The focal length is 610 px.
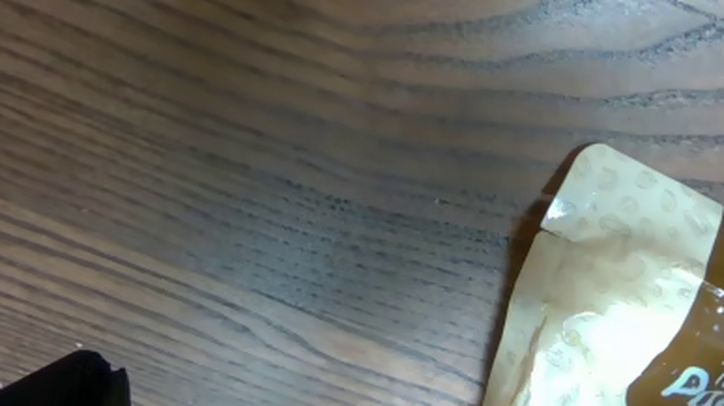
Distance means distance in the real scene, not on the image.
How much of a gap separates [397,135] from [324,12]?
0.038m

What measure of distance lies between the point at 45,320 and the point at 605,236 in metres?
0.181

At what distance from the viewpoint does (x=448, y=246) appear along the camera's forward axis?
0.179m

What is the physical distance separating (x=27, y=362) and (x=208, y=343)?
0.218 ft

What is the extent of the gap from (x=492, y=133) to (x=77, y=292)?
0.142m

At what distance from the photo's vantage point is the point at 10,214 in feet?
0.643

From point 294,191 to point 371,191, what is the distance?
0.074 ft

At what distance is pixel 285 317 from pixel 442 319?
4.9cm

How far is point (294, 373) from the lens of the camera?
0.204m

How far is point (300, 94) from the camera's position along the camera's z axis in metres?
0.168

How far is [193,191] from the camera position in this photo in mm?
184

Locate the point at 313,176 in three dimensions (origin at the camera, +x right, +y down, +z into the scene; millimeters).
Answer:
(-14, -8, 177)

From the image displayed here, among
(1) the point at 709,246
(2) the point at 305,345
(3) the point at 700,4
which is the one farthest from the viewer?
(2) the point at 305,345

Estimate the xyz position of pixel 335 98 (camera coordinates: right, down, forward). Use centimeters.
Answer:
(-0.7, -2.9, 16.7)

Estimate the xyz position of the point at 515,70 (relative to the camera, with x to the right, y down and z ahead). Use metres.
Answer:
(0.041, -0.035, 0.157)

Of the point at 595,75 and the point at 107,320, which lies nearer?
the point at 595,75

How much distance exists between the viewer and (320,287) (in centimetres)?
19.0

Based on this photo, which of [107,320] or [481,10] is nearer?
[481,10]

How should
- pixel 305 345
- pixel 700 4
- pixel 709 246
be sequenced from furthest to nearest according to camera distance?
1. pixel 305 345
2. pixel 709 246
3. pixel 700 4

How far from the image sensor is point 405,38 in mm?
158

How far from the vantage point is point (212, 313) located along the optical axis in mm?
199

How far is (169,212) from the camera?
0.616 feet
